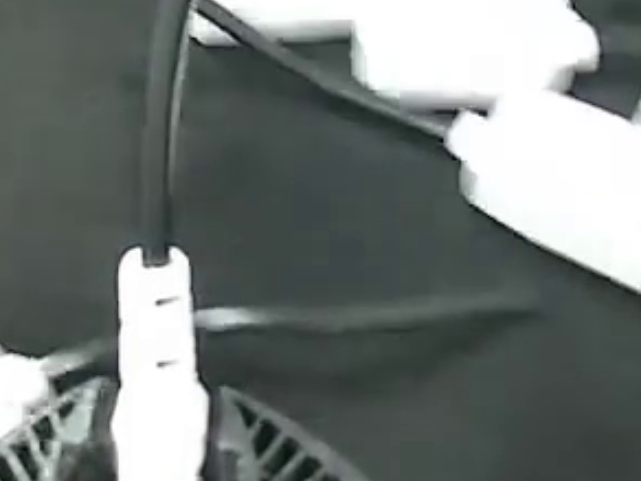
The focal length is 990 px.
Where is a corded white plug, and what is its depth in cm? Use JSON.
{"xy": [615, 192], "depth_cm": 22.9}
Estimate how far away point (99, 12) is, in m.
0.295
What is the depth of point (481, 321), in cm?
24.2
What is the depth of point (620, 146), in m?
0.231
